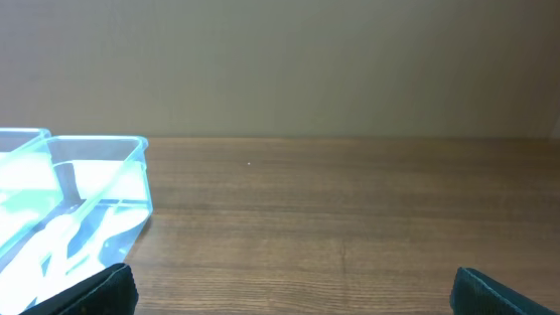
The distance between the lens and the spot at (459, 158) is 553 millimeters.
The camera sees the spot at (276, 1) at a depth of 525 millimeters.
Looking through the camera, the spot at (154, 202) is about 448 millimeters away.
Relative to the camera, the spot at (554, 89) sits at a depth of 578 millimeters.
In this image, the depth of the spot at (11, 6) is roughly 543 millimeters.
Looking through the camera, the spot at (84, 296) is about 74 millimeters away.
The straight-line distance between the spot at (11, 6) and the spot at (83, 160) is 340 millimeters.
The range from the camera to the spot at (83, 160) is 407 millimeters.
